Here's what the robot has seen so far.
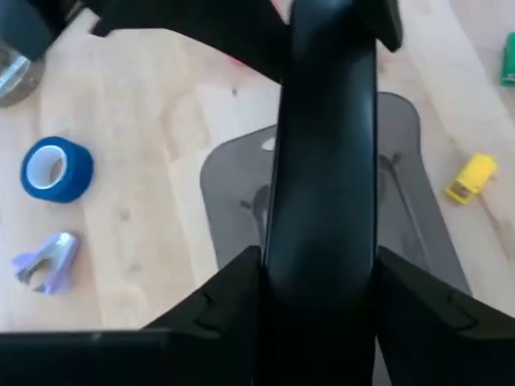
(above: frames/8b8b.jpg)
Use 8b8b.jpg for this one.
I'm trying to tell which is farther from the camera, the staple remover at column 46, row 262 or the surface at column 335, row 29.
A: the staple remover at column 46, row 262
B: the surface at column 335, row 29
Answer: A
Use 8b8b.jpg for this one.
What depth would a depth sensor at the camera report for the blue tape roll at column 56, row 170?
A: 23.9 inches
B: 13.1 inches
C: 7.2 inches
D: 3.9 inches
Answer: B
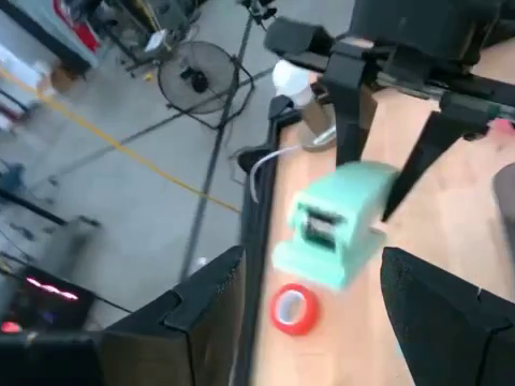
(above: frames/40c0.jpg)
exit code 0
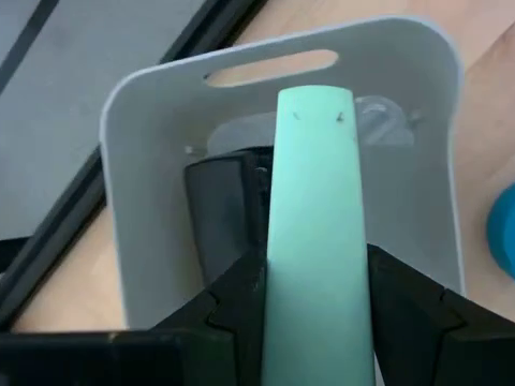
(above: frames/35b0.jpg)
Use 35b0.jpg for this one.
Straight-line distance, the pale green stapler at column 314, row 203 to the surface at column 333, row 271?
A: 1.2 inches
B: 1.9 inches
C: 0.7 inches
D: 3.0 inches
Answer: C
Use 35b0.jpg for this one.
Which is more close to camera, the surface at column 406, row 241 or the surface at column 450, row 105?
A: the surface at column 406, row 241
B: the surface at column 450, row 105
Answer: B
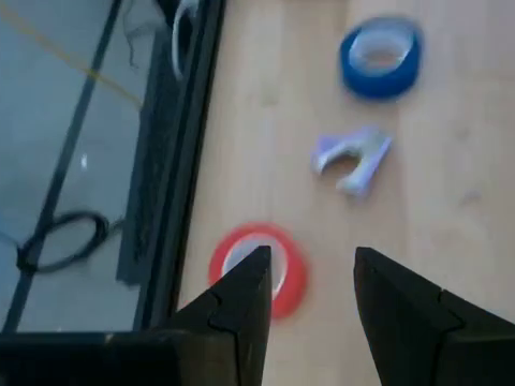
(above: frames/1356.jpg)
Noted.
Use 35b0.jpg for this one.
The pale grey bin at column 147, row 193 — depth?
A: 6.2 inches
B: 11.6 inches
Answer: A
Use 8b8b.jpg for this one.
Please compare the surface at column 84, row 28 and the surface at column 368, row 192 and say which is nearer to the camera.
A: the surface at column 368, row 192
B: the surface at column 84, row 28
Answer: A
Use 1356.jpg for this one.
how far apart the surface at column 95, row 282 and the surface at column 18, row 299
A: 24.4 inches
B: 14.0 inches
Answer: B
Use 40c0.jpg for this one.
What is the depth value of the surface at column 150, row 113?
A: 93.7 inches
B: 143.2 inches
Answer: B
